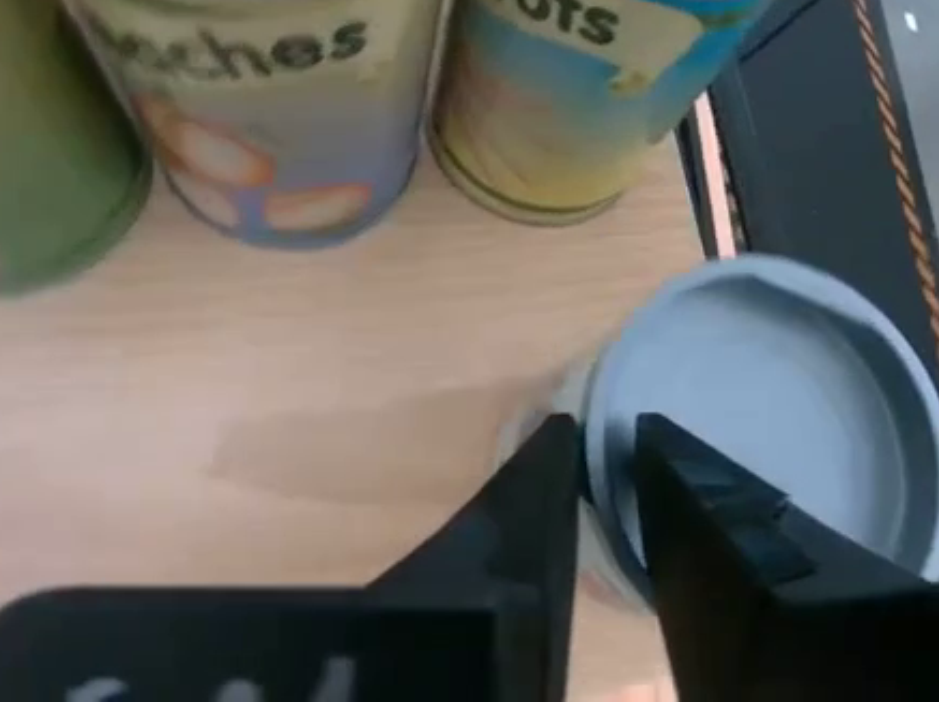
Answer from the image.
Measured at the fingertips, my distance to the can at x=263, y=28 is 3 inches.
